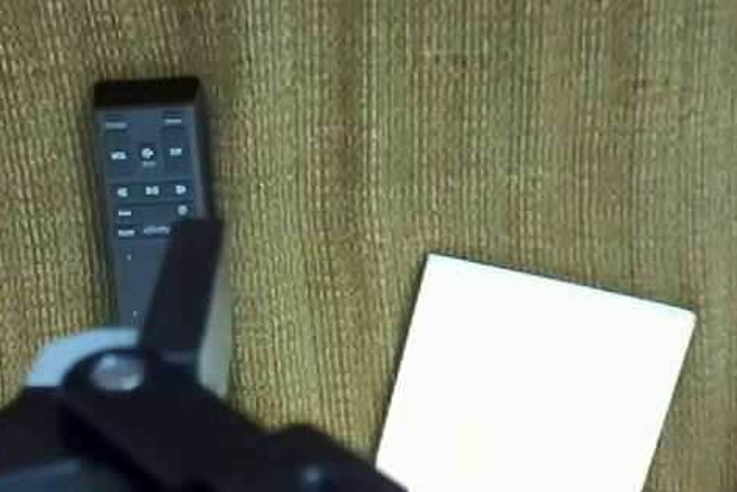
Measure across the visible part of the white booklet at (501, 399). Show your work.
Actual size ≈ 12.6 cm
Endpoints: (396, 373), (658, 438)
Apparent size = √((658 - 396)² + (438 - 373)²) = 270 px
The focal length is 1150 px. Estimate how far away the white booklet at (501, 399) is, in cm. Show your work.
Distance from the camera = focal length × actual size / apparent size = 1150 × 12.6 / 270 = 53.7 cm
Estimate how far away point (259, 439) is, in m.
0.096
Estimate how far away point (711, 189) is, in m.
0.507
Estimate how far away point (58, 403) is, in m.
0.112
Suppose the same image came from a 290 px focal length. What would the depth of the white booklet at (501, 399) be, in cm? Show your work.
Distance from the camera = focal length × actual size / apparent size = 290 × 12.6 / 270 = 13.5 cm
